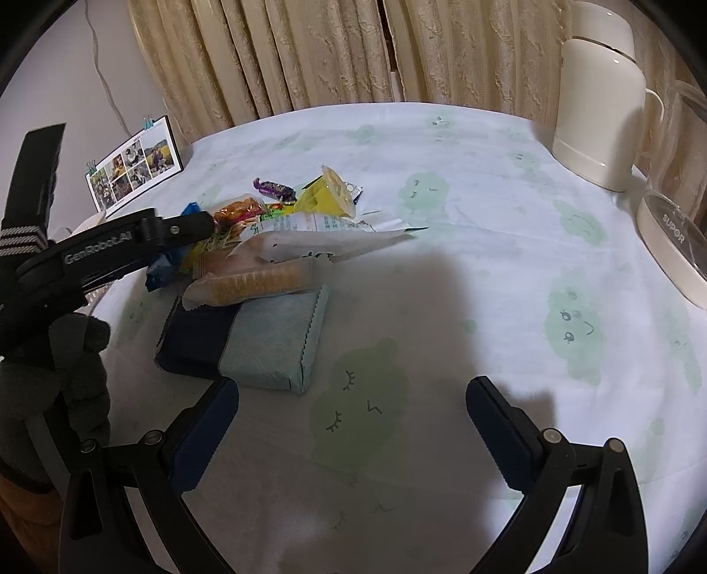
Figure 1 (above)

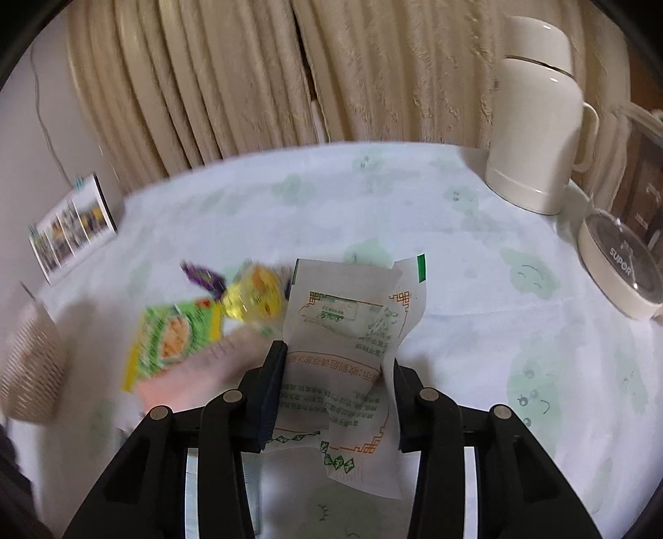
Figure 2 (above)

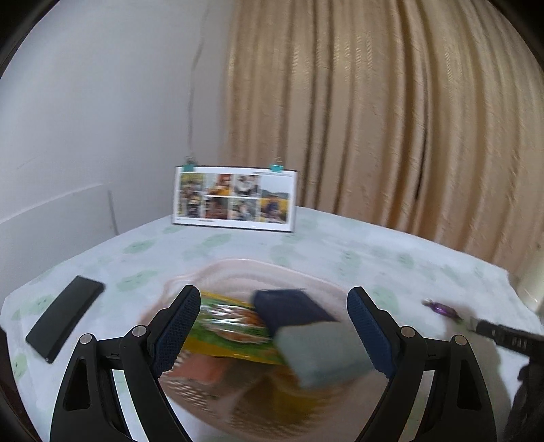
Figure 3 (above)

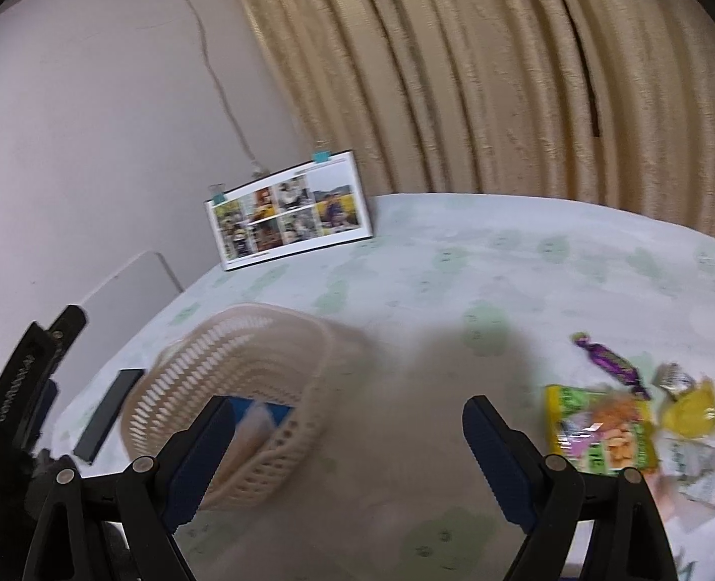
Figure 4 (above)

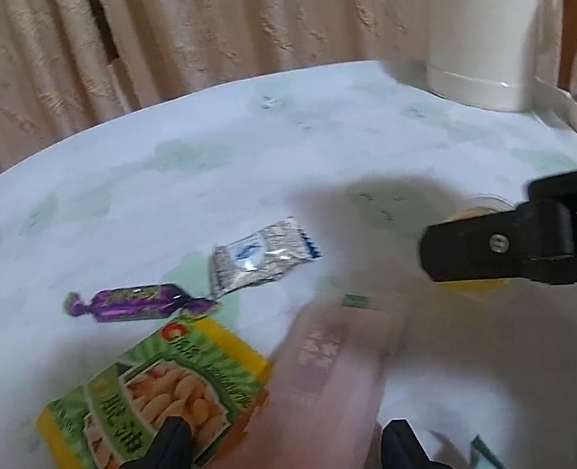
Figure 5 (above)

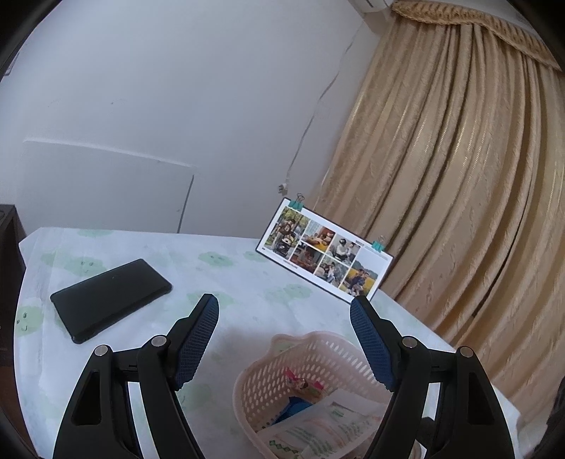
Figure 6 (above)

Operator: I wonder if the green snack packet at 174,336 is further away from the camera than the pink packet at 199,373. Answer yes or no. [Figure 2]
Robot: yes
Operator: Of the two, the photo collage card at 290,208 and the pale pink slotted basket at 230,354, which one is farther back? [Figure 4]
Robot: photo collage card
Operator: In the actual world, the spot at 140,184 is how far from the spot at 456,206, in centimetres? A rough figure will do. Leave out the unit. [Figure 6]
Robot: 124
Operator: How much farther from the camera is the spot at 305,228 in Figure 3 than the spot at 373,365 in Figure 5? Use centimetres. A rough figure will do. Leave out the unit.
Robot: 37
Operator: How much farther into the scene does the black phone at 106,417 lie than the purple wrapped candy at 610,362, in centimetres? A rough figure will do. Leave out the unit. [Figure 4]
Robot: 11
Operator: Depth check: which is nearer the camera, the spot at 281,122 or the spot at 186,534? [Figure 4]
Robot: spot at 186,534
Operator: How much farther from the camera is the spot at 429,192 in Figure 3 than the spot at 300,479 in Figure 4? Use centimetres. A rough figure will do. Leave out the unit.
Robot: 53
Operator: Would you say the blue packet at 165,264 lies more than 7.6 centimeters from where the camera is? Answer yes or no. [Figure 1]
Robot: yes
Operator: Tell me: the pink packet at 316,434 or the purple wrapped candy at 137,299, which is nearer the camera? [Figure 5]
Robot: pink packet
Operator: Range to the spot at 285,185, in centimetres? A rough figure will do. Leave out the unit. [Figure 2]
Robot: 34
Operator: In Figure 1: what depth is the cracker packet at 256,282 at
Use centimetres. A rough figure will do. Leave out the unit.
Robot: 14
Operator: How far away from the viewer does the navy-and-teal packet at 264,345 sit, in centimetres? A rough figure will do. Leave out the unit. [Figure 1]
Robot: 13
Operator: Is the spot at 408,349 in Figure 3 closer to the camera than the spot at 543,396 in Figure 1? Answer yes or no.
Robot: yes
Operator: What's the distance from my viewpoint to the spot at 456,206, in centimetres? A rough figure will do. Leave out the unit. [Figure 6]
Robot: 67
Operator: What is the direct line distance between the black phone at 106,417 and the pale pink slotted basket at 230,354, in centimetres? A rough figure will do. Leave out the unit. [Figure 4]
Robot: 24
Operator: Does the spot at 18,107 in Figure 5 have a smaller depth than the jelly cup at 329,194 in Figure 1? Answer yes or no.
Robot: no
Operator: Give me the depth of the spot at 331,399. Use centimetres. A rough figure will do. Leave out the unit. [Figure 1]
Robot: 13
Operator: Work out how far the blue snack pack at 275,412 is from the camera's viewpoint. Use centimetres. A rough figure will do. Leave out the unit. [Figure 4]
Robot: 21
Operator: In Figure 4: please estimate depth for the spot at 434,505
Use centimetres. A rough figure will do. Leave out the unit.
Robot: 15
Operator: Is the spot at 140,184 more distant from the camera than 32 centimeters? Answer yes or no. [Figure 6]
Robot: yes
